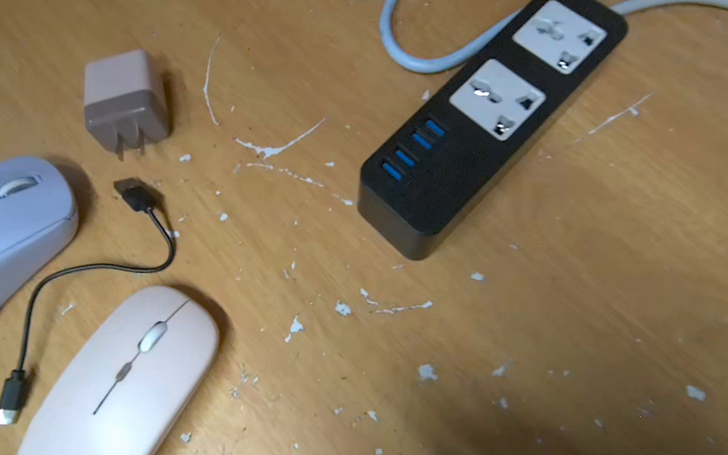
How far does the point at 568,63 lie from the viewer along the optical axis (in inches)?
8.76

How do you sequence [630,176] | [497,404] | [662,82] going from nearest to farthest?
1. [497,404]
2. [630,176]
3. [662,82]

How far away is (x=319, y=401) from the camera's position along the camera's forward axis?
0.183 meters

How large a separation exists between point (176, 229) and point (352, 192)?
0.102m

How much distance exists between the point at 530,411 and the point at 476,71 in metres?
0.157

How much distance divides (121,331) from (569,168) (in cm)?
24.5

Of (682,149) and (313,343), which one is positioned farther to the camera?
(682,149)

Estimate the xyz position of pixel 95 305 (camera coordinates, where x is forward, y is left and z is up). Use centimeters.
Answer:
(19.5, 14.8, -4.0)

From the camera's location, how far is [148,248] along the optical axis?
20.9 cm

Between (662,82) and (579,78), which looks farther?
(662,82)

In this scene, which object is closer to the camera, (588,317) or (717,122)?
(588,317)

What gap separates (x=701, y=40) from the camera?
0.271 metres

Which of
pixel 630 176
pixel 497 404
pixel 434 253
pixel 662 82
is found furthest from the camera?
pixel 662 82

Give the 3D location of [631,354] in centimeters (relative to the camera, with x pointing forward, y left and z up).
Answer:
(19.9, -12.2, -5.6)

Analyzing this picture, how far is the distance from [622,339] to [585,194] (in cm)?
7.1

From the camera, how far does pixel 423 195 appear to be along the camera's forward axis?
193mm

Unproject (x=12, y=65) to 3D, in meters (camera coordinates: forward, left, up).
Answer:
(0.255, 0.247, 0.106)

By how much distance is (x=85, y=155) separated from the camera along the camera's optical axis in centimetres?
23.0

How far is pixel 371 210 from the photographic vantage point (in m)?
0.206

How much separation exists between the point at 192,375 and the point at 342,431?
74 millimetres

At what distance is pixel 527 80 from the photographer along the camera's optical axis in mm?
219

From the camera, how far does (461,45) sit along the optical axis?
267mm

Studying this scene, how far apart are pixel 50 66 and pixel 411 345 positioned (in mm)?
294
